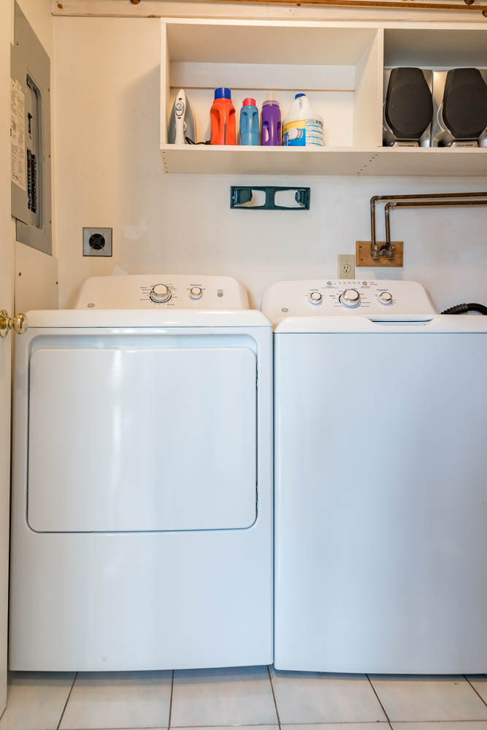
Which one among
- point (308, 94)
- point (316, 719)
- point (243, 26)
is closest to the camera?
point (316, 719)

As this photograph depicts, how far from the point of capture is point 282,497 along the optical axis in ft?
4.05

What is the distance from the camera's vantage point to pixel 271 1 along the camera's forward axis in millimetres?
1796

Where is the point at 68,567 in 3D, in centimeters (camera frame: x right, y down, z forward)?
(-44, 50, 121)

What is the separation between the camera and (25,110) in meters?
1.49

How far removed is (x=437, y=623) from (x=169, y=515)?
0.73m

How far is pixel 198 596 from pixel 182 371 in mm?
569

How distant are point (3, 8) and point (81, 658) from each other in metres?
1.61

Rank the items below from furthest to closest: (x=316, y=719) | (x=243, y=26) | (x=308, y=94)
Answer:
(x=308, y=94) → (x=243, y=26) → (x=316, y=719)

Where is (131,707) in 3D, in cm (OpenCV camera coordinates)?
(-27, 83, 118)

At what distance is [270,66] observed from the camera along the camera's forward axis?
183 cm

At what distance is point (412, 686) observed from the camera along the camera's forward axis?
126 centimetres

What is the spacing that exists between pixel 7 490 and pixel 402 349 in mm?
1036

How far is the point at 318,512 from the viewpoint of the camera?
1231 millimetres

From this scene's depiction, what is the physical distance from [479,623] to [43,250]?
1.70 m

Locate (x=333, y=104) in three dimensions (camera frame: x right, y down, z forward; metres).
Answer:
(0.34, -0.99, 1.85)

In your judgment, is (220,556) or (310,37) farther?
(310,37)

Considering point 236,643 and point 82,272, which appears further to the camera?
point 82,272

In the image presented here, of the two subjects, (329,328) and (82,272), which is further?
(82,272)

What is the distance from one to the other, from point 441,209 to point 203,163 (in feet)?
3.07

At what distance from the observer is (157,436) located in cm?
122

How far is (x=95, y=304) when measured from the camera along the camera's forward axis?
166cm

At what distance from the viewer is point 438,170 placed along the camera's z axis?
5.95ft
